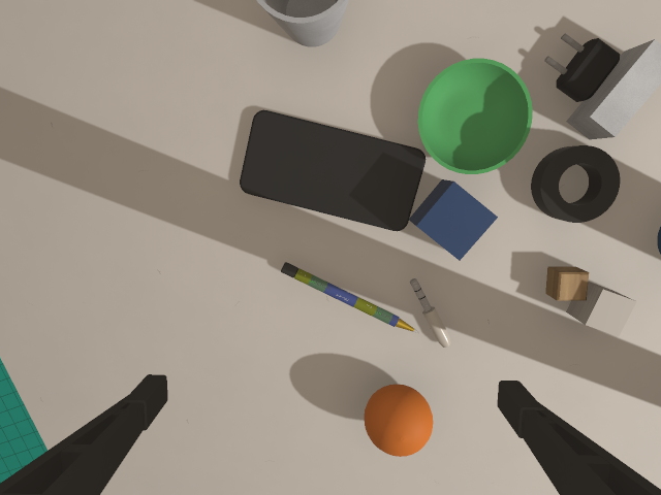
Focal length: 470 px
- the phone @ (332, 170) distance to camera (cm): 37.6
- viewer distance to the ball @ (398, 420) (cm): 36.4
- camera-to-pen @ (345, 297) distance (cm): 39.3
- the phone @ (332, 170) / the ball @ (398, 420) distance (cm): 20.4
- farther item, the surface at (170, 405) vs the block @ (452, 218): surface at (170, 405)
- depth to the plug @ (432, 317) (cm): 39.2
- measured depth of the bowl @ (475, 116) (cm): 37.0
